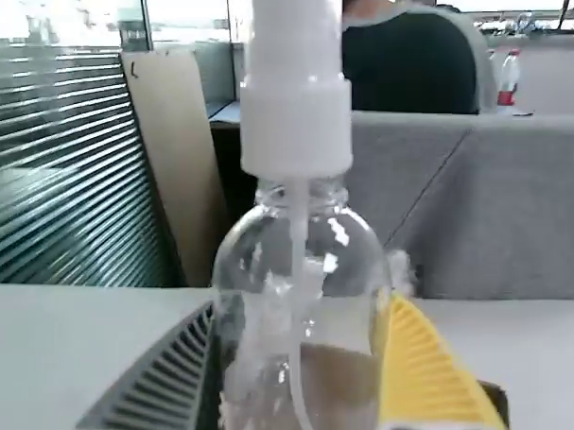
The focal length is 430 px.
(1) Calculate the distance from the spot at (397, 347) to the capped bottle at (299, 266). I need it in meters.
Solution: 0.032 meters.
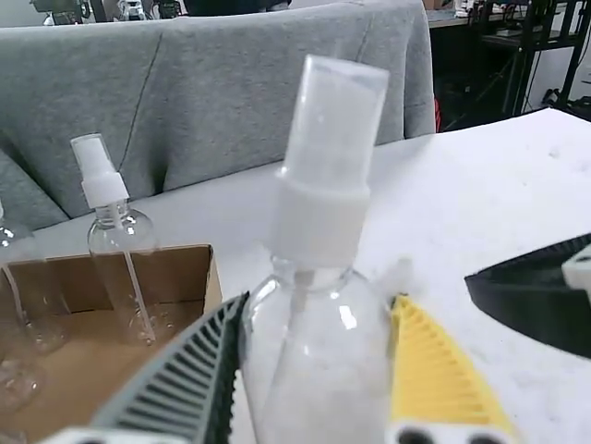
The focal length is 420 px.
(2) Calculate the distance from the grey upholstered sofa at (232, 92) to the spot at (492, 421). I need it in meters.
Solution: 0.423 meters.
